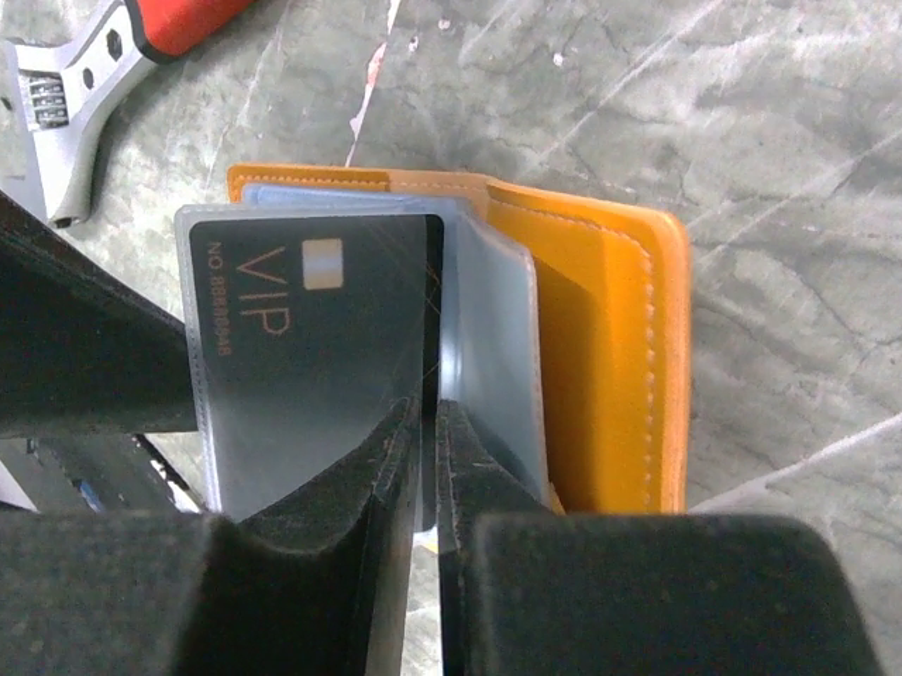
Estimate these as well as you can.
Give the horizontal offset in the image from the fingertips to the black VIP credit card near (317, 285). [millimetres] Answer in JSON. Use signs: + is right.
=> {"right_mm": -23}
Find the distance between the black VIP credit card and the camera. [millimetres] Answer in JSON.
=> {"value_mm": 132}
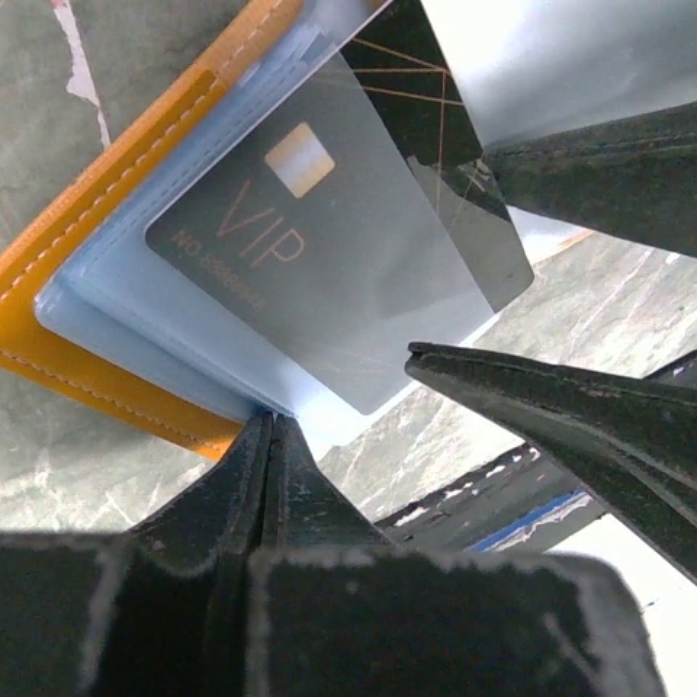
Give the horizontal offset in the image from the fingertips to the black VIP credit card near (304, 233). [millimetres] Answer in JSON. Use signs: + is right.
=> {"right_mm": 7}
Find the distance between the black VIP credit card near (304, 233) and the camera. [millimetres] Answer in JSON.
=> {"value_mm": 111}
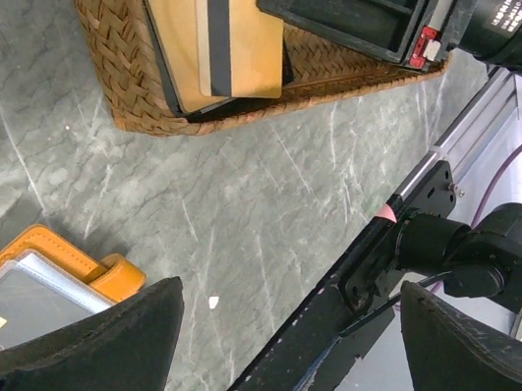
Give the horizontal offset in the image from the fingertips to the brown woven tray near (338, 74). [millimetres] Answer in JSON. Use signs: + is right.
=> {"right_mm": 28}
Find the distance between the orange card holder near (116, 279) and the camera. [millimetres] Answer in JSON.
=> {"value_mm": 226}
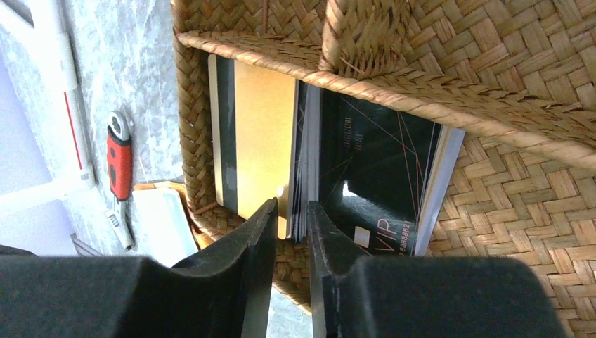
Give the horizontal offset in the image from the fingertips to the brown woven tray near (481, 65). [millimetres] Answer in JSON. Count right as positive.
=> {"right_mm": 75}
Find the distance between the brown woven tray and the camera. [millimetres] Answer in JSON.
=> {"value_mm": 118}
